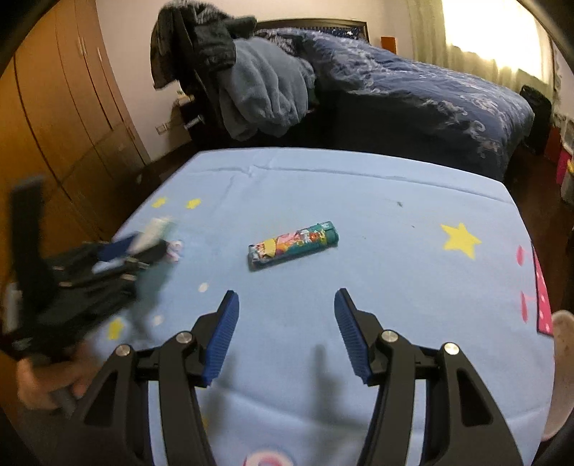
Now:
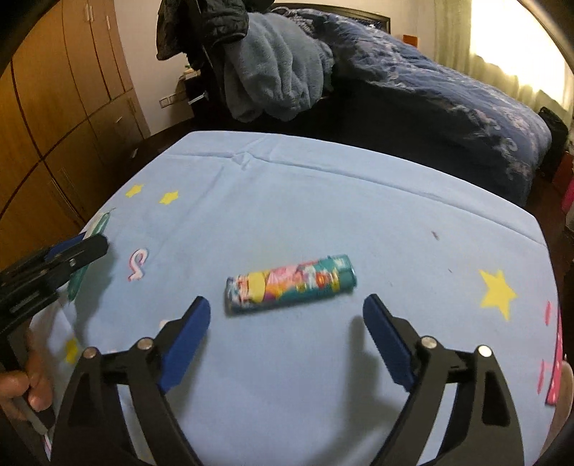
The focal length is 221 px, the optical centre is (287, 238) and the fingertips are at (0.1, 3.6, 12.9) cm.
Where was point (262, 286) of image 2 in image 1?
[274, 246]
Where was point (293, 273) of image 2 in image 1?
[293, 235]
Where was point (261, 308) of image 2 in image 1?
[274, 261]
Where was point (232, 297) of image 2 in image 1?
[253, 256]
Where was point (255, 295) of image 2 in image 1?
[269, 252]
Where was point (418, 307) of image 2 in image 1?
[387, 252]
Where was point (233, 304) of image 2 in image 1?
[254, 260]
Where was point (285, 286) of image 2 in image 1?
[289, 244]
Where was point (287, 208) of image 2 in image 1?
[286, 199]
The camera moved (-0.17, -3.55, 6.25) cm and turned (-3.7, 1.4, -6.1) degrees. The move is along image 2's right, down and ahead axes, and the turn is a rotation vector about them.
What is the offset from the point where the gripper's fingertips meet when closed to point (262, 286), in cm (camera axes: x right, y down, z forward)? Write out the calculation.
In image 1: (274, 246)
Lens distortion: small
Without the rotation = (274, 246) rotated by (3.7, -1.4, 6.1) degrees = (269, 230)
Parallax in y = 230 − 286 = -56 px
Pixels from centre = 230 − 238 = -8 px
Depth = (focal length × move down − pixels from centre × move ahead) / parallax = (221 × (-3.55) − (-8) × 6.25) / (-56) = (-784.55 − (-50)) / (-56) = -734.55 / (-56) = 13.1 cm
Right of the camera = (x − centre x) × depth / focal length = (262 − 287) × 13.1 / 221 = -1.5 cm
Down from the camera = (y − centre y) × depth / focal length = (286 − 238) × 13.1 / 221 = 2.8 cm
Offset = (right, down, depth) − fingertips = (-1.5, 2.8, 13.1) − (0.1, 3.6, 12.9) = (-1.6, -0.8, 0.2) cm
Is that point where the fingertips would close? yes
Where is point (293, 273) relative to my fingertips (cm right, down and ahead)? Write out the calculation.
In image 1: (293, 235)
Lens distortion: small
Without the rotation = (293, 235) rotated by (3.7, -1.4, 6.1) degrees = (289, 221)
Parallax in y = 221 − 273 = -52 px
Pixels from centre = 221 − 238 = -17 px
Depth = (focal length × move down − pixels from centre × move ahead) / parallax = (221 × (-3.55) − (-17) × 6.25) / (-52) = (-784.55 − (-106.25)) / (-52) = -678.3 / (-52) = 13.0 cm
Right of the camera = (x − centre x) × depth / focal length = (293 − 287) × 13.0 / 221 = 0.4 cm
Down from the camera = (y − centre y) × depth / focal length = (273 − 238) × 13.0 / 221 = 2.1 cm
Offset = (right, down, depth) − fingertips = (0.4, 2.1, 13.0) − (0.1, 3.6, 12.9) = (0.3, -1.5, 0.1) cm
Is that point where the fingertips would close? maybe
